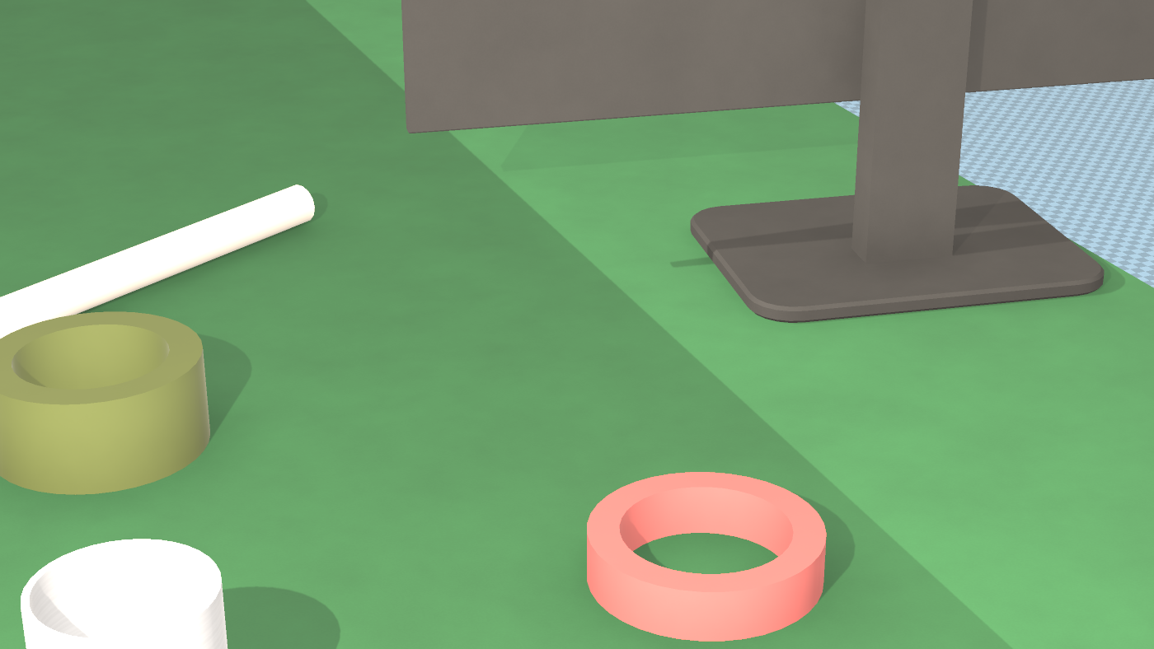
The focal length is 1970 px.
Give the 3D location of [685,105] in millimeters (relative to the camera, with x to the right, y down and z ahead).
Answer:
(63, -127, 1141)

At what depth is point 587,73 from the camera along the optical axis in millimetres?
1120

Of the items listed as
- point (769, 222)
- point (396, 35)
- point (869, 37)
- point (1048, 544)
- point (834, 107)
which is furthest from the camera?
point (396, 35)

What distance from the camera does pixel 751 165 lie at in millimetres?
1369

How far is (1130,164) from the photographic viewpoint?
3.501m

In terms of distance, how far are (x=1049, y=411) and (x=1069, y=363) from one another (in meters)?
0.063

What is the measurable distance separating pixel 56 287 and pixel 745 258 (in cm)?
40.3

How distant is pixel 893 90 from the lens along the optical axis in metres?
1.138

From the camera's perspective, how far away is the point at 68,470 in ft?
3.075

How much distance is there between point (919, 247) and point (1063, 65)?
14.0 centimetres

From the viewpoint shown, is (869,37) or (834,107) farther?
(834,107)

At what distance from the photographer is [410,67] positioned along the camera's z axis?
109.6cm

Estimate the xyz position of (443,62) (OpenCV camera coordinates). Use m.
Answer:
(-0.074, -0.146, 1.099)

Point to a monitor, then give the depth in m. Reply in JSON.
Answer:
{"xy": [797, 65], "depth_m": 1.147}

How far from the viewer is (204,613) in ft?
2.275

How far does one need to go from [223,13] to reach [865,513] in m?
0.998

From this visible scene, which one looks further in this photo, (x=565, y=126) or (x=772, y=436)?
(x=565, y=126)

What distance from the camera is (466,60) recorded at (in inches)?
43.35
